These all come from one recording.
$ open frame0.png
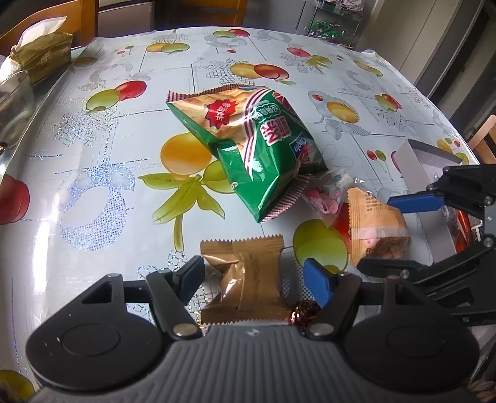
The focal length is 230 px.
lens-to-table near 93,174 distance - 18.5 centimeters.
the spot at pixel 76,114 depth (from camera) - 22.0 centimeters.
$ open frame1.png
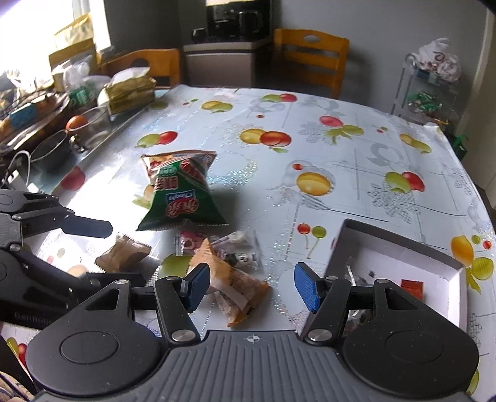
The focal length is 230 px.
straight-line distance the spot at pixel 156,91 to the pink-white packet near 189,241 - 62.1 centimeters.
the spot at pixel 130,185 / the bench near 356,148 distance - 43.0 centimeters.
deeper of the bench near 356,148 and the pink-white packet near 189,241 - The bench.
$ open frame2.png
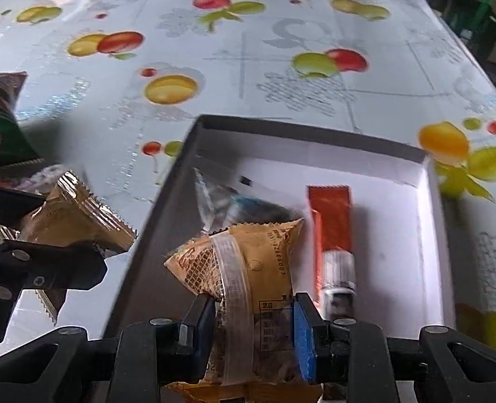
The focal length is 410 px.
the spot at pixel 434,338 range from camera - 8.2 centimeters.
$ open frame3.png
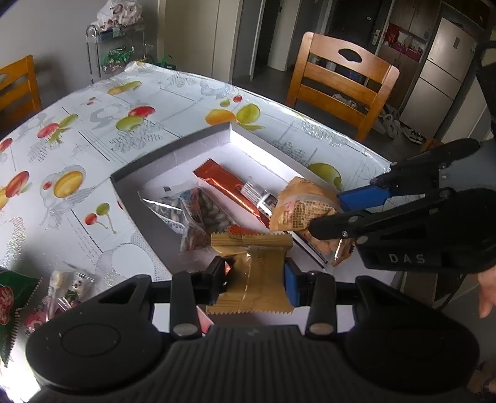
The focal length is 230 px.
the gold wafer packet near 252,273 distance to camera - 13.2 centimeters.
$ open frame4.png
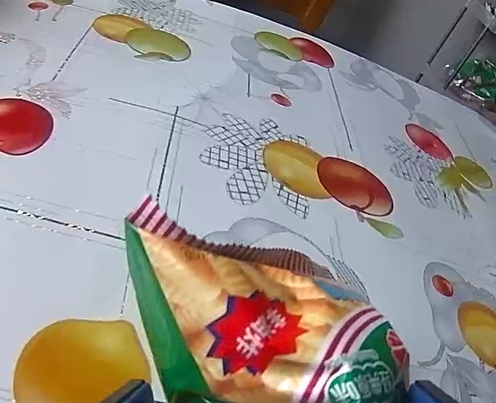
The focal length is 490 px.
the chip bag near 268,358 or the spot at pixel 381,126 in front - The chip bag near 268,358.
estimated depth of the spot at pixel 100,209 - 23.6 centimeters.
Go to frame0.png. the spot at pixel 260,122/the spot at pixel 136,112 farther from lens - The spot at pixel 136,112.
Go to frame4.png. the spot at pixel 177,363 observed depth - 12.1 centimeters.
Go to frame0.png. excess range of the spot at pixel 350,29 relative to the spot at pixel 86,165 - 84.2 centimeters.
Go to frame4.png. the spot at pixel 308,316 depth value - 12.3 centimeters.
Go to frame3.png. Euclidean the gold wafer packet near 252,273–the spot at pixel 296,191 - 8.8 centimeters.
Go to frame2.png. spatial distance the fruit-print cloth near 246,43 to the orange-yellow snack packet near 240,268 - 40.4 centimeters.
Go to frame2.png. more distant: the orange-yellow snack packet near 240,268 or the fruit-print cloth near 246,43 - The fruit-print cloth.
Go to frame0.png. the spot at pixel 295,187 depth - 18.3 centimeters.
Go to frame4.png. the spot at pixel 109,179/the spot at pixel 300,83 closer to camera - The spot at pixel 109,179.
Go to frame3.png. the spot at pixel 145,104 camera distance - 40.5 centimeters.
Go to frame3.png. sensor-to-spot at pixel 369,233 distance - 11.3 centimeters.
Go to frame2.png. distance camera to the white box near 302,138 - 33.0 centimeters.
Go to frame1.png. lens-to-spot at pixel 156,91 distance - 63.5 centimeters.
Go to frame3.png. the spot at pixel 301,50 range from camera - 79.2 centimeters.
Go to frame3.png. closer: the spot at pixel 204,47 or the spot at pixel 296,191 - The spot at pixel 296,191.
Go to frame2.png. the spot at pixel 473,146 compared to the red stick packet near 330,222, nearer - The red stick packet near 330,222.
